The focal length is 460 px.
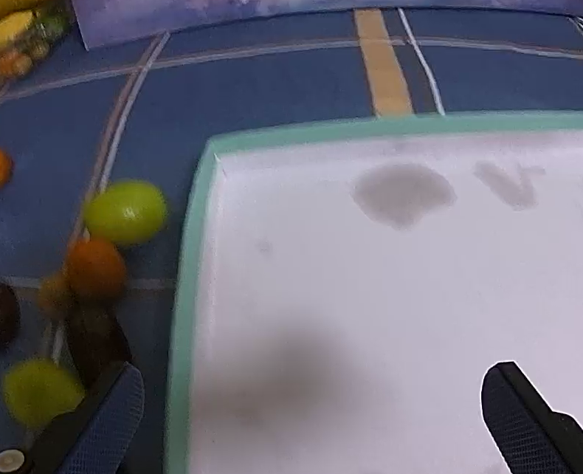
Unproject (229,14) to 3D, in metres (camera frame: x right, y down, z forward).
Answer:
(-0.063, -0.221, 0.410)

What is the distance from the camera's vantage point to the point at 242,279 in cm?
23.8

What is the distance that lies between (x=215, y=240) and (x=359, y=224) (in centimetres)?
8.1

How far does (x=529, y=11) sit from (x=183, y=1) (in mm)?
354

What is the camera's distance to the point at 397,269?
23.0 cm

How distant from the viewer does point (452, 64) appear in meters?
0.324

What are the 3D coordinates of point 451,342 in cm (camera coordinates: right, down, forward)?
(7.6, 5.0, 20.2)

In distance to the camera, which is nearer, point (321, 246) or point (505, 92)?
point (321, 246)

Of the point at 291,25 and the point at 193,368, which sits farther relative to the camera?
the point at 291,25

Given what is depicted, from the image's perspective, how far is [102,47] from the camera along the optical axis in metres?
0.429

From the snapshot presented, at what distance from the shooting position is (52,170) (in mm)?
316

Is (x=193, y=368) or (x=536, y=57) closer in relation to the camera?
(x=193, y=368)

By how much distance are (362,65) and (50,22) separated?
1.213 feet

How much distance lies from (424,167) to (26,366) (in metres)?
0.250

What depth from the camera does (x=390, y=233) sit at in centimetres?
24.3

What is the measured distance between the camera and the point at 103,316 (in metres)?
0.207

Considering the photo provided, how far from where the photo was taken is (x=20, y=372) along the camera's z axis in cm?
18.6

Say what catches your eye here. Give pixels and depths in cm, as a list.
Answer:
- white tray [459,325]: 20.7 cm
